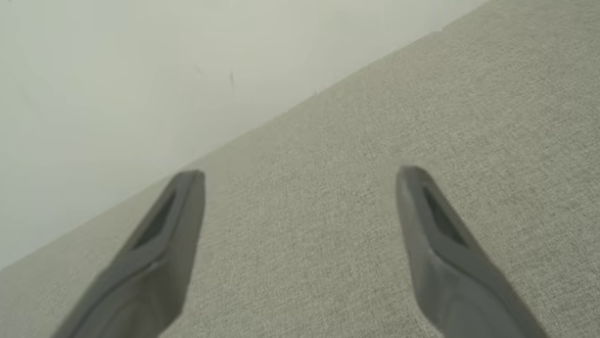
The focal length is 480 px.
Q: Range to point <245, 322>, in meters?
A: About 0.26 m.
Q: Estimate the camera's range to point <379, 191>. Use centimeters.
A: About 28 cm.
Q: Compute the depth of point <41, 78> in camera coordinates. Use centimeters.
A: About 66 cm.
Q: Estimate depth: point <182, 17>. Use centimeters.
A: About 61 cm.
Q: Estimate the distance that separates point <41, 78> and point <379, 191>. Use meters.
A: About 0.57 m.
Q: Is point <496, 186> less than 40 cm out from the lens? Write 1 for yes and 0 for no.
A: 1
